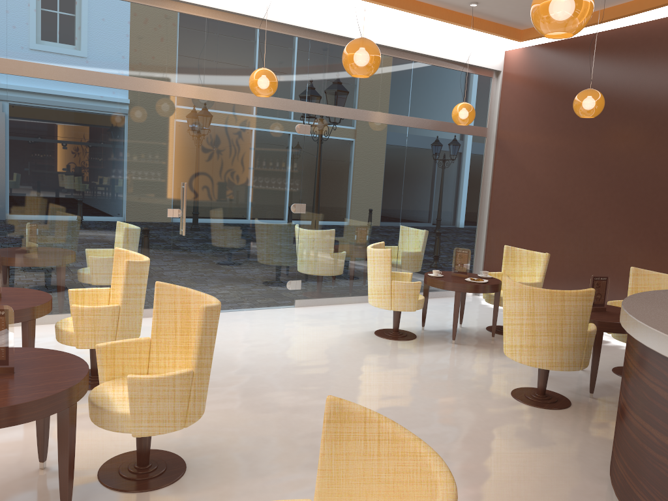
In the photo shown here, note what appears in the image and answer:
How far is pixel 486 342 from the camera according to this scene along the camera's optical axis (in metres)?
6.48

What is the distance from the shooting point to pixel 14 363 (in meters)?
2.92

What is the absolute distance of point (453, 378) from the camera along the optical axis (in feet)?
17.1

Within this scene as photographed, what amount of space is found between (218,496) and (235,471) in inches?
10.5

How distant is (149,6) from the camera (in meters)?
6.15

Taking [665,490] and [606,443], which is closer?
[665,490]

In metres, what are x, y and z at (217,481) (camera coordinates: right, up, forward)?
(-0.65, -1.28, 3.22)

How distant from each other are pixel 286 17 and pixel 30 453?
5.42 meters

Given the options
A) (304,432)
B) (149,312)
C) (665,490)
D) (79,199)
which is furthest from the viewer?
(149,312)

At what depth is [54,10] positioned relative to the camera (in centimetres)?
570

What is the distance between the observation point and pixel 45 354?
3.09 metres

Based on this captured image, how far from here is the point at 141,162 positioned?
20.8ft

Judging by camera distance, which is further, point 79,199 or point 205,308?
point 79,199

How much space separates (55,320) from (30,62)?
2614mm

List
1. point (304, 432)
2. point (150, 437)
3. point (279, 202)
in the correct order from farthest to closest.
1. point (279, 202)
2. point (304, 432)
3. point (150, 437)

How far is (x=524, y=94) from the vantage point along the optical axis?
8483mm

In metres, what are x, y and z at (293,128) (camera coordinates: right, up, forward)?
(-0.51, 1.53, 7.22)

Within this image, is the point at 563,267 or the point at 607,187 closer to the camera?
the point at 607,187

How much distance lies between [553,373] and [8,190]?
5608mm

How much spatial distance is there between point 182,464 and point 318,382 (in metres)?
1.69

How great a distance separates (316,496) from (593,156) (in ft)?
22.7

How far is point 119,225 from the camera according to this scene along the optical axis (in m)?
6.30

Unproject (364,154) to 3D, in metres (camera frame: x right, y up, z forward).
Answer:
(0.41, 1.30, 7.83)
